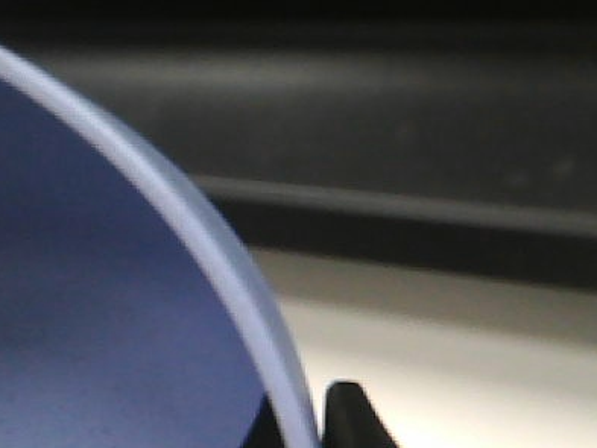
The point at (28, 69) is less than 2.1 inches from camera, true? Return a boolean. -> False
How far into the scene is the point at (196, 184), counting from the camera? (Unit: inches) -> 11.9 inches.
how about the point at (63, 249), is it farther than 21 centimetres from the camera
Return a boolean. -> False
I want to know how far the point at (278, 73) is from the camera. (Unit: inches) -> 12.6 inches.
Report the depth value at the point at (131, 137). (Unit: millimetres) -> 94 millimetres.
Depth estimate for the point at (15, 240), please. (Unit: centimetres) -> 14.0 centimetres.
